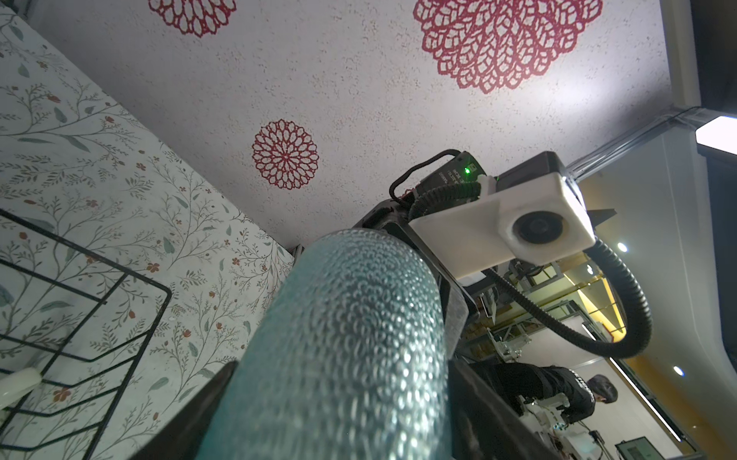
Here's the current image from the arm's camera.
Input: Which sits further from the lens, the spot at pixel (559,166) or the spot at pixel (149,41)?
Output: Given the spot at pixel (149,41) and the spot at pixel (559,166), the farther one from the lens is the spot at pixel (149,41).
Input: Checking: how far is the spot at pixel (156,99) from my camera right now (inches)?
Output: In this image, the depth of the spot at pixel (156,99) is roughly 23.6 inches.
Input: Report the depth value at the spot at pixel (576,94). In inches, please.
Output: Along the camera's viewing axis, the spot at pixel (576,94) is 22.7 inches out.
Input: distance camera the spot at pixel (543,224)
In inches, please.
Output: The z-distance from the camera to the spot at pixel (543,224) is 5.0 inches.
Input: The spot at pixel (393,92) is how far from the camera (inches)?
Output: The range from the camera to the spot at pixel (393,92) is 23.0 inches.
